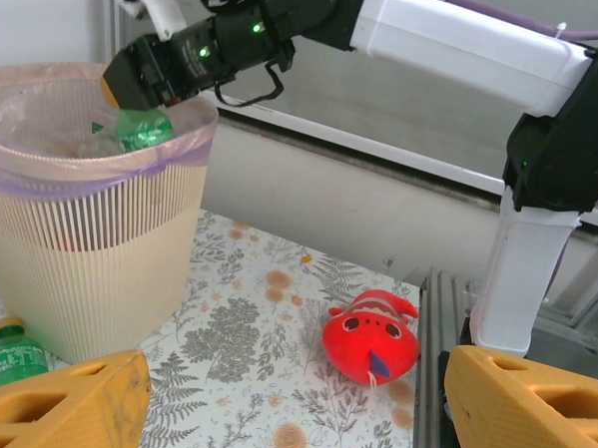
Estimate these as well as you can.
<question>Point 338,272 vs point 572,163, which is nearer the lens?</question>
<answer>Point 572,163.</answer>
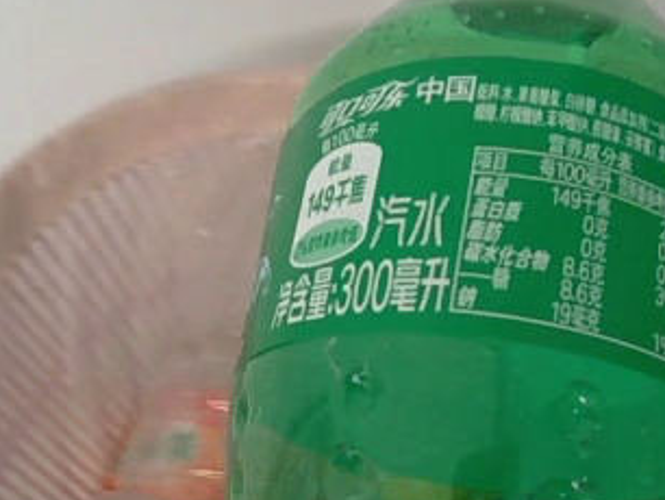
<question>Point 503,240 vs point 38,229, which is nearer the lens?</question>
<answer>Point 503,240.</answer>
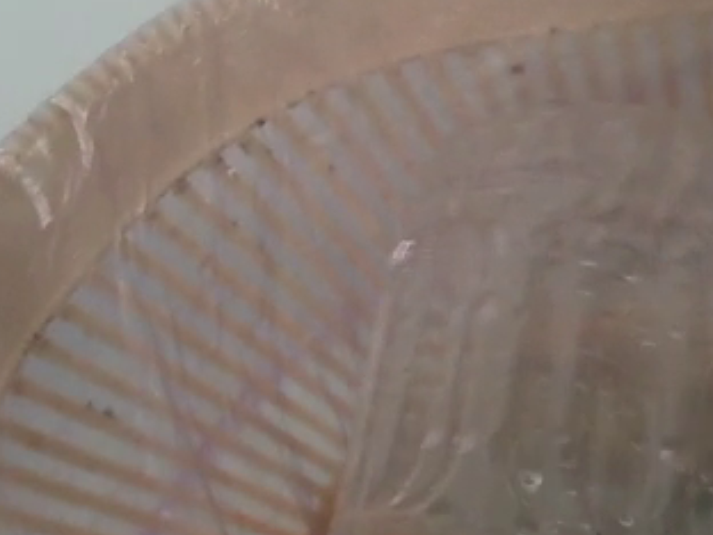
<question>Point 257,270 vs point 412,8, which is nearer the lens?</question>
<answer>Point 412,8.</answer>
